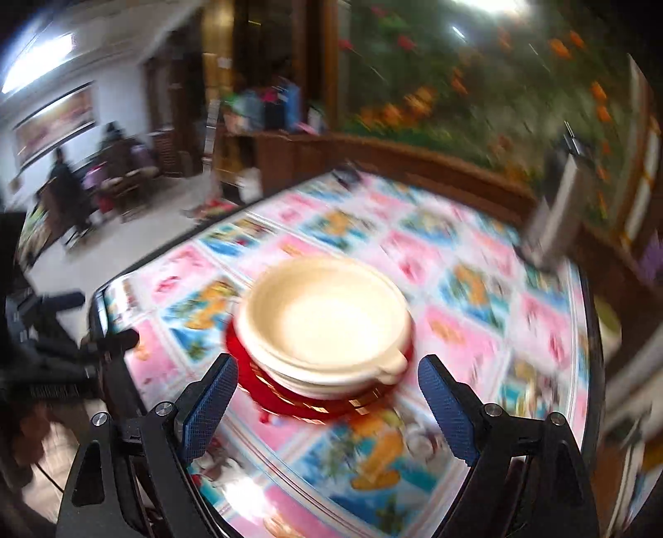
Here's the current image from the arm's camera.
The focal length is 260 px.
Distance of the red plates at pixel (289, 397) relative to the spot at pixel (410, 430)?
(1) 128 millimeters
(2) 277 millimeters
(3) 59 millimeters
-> 1
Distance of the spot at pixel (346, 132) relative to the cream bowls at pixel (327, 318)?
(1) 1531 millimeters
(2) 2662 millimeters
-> 1
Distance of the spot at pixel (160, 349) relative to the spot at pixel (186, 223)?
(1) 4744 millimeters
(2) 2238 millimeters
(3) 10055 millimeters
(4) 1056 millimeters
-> 2
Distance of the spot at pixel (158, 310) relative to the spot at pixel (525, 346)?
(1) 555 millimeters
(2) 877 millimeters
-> 1
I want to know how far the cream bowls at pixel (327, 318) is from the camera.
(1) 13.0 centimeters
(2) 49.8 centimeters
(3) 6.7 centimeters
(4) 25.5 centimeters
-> 4
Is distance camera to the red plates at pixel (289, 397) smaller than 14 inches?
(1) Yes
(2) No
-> 1
